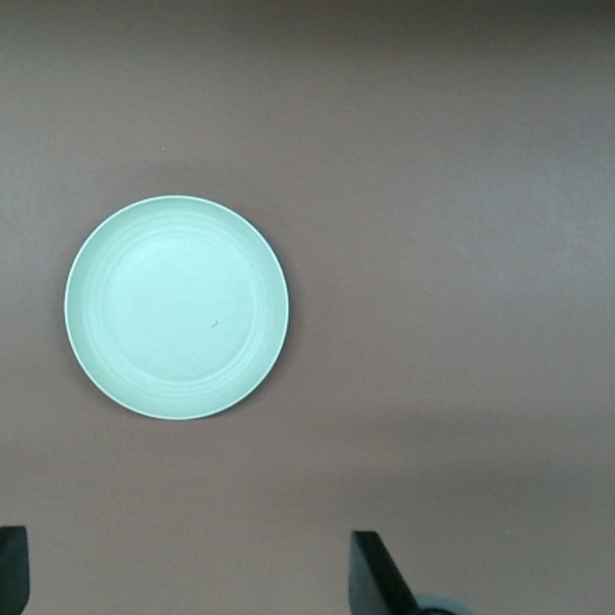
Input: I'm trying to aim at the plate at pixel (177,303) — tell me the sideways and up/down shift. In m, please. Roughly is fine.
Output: Slide 0.04 meters left and 0.05 meters up.
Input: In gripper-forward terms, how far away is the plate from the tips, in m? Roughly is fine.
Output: 0.41 meters in the pointing direction.
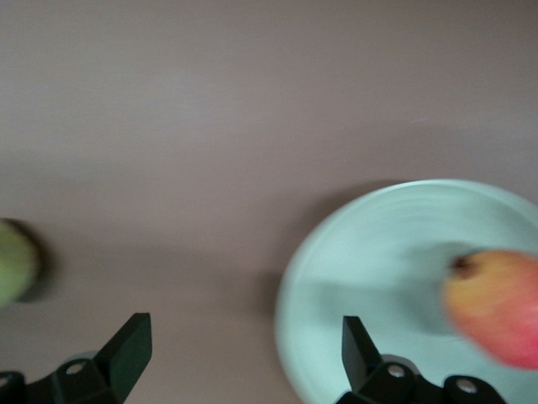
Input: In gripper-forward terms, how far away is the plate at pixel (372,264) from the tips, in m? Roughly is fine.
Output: 0.10 meters in the pointing direction.
